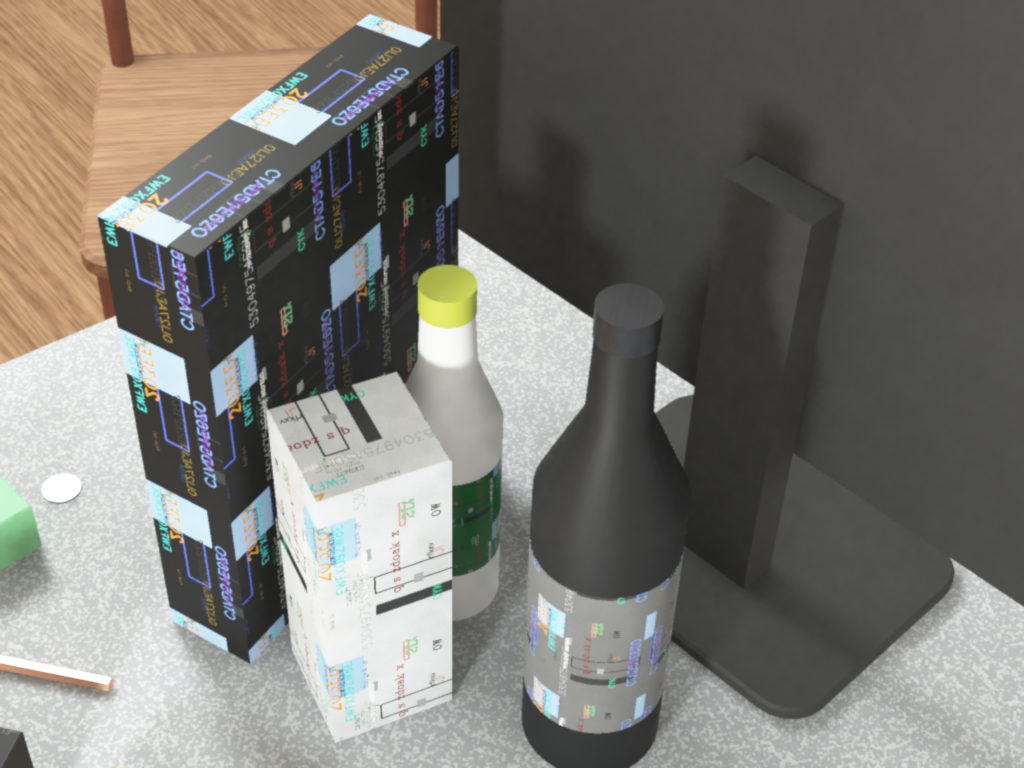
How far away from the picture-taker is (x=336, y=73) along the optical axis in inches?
33.37

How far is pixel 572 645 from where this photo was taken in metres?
0.82

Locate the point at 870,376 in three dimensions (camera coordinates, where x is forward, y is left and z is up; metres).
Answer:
(0.848, -0.184, 0.004)

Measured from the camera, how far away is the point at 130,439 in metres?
1.07

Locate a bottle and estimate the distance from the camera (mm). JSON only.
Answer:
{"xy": [605, 554], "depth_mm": 765}

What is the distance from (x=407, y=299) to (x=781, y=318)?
21.8cm

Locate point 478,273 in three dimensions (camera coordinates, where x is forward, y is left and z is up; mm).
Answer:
(1198, 24, 80)

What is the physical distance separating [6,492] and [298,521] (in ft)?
0.83

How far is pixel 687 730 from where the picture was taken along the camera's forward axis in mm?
913

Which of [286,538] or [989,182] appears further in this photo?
[286,538]

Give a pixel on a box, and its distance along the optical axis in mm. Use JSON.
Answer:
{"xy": [365, 551], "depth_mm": 807}

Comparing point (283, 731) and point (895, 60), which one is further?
point (283, 731)

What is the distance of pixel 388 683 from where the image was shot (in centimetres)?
88.6

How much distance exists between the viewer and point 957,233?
2.496 ft

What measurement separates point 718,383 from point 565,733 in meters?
0.20

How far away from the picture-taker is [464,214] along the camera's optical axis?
1051mm

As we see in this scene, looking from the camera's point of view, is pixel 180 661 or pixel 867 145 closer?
pixel 867 145

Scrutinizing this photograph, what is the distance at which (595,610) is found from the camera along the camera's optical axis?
31.24 inches

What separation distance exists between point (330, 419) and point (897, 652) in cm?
37.1
